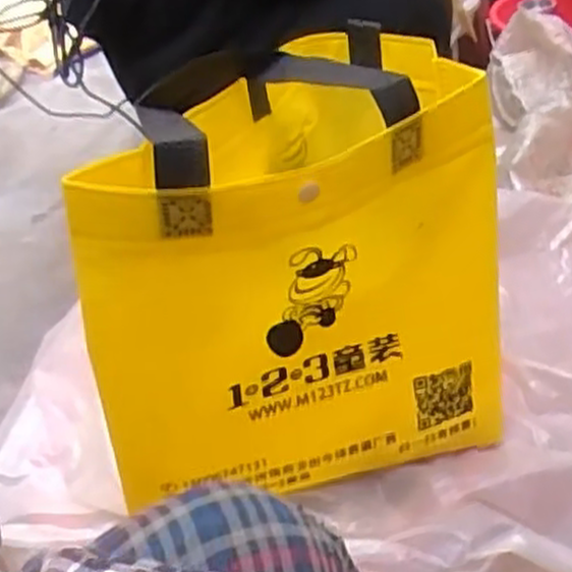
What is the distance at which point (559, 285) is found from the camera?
0.770m

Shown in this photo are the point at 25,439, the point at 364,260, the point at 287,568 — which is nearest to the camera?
the point at 287,568

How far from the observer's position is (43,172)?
1.549 metres

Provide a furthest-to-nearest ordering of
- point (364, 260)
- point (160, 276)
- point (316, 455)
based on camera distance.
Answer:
point (316, 455) → point (364, 260) → point (160, 276)

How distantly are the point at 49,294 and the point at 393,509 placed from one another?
34.85 inches

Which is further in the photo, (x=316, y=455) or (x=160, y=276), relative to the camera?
(x=316, y=455)

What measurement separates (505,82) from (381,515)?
76.6cm

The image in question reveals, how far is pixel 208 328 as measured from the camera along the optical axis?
1.379 feet

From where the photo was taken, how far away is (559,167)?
3.419 ft

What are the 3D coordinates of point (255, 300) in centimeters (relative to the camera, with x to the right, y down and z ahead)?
(-1.5, 0.7, 41.7)

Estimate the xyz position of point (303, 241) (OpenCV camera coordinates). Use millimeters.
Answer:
(9, -22, 394)

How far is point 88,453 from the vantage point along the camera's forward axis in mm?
590

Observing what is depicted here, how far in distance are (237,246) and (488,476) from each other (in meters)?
0.239

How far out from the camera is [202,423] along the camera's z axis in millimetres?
465

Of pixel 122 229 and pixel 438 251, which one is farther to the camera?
pixel 438 251

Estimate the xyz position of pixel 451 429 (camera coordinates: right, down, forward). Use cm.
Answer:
(10.7, 9.2, 52.3)

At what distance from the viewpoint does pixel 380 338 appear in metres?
0.479

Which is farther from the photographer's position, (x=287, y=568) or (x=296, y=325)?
(x=296, y=325)

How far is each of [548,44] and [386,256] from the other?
2.461ft

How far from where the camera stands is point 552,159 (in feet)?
3.400

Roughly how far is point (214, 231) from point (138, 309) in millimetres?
66

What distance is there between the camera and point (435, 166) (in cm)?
42.3

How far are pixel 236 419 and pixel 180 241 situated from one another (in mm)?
140
